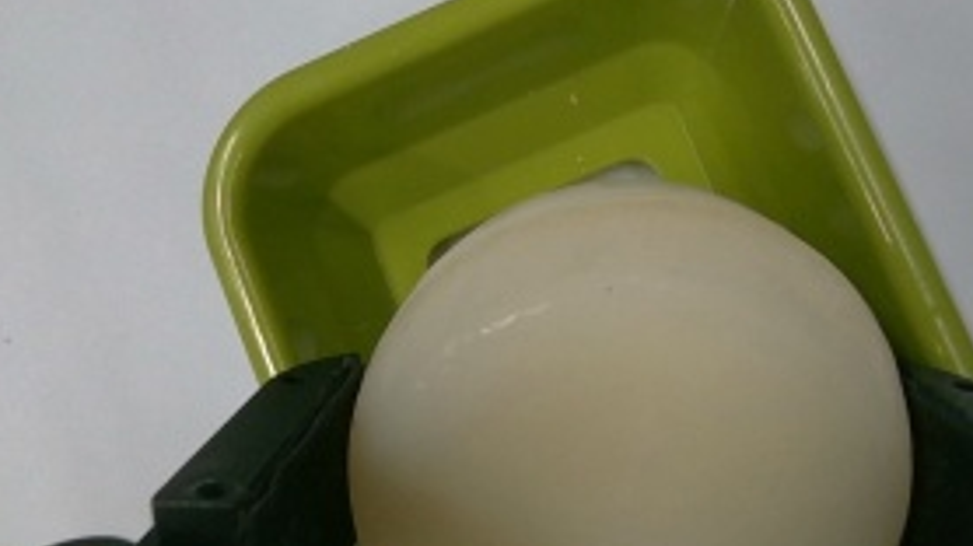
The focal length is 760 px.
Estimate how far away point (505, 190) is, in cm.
13.7
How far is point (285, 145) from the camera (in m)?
0.112
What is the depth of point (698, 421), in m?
0.074
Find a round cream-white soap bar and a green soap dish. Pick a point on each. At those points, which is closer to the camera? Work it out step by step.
Round cream-white soap bar: at (631, 418), depth ≈ 7.4 cm
Green soap dish: at (638, 57), depth ≈ 12.5 cm
Comparison: 7.4 < 12.5
Closer: round cream-white soap bar
